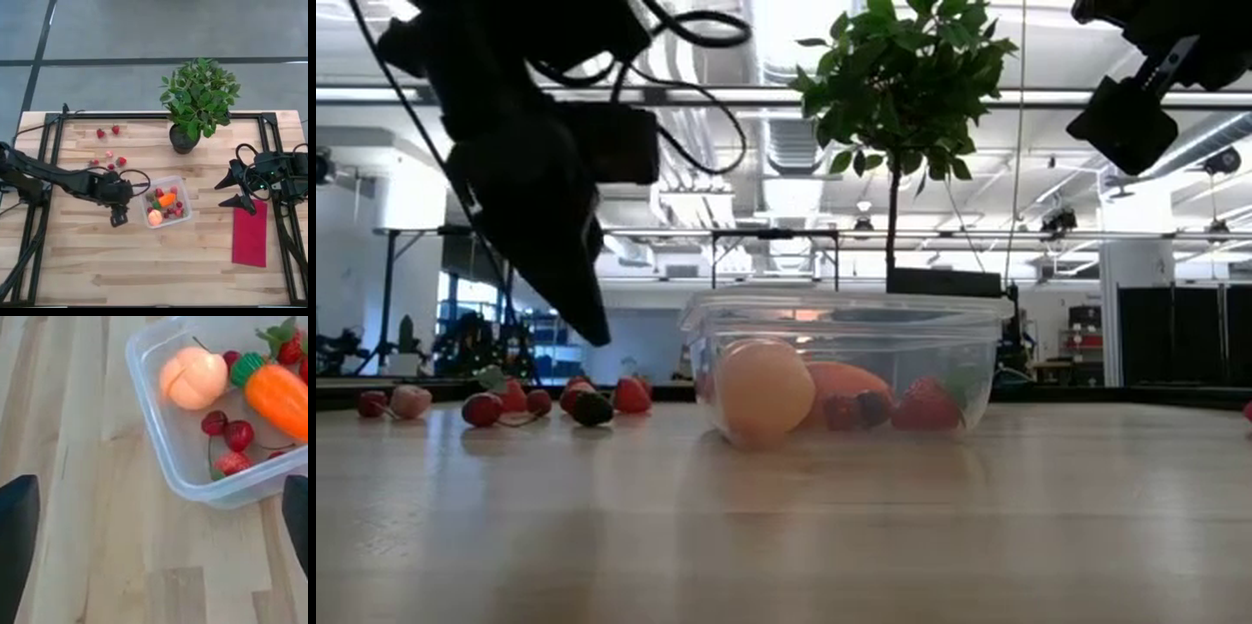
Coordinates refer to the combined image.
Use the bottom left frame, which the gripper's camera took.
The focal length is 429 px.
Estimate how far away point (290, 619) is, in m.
0.26
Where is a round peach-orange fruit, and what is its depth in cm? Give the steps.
Location: (193, 379)
Endpoints: (159, 378), (227, 378)
Span in the image = 227 − 159 = 68 px
Real span ≈ 5.5 cm
Distance = focal length × real span ÷ span in the image = 429 × 5.5 ÷ 68 = 34.7 cm
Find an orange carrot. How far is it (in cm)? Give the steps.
Location: (290, 401)
Endpoints: (265, 416), (301, 380)
Span in the image = √((301 − 265)² + (416 − 380)²) = 51 px
Real span ≈ 3.6 cm
Distance = focal length × real span ÷ span in the image = 429 × 3.6 ÷ 51 = 30.3 cm
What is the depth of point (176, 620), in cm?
27.9
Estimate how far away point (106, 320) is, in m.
0.50
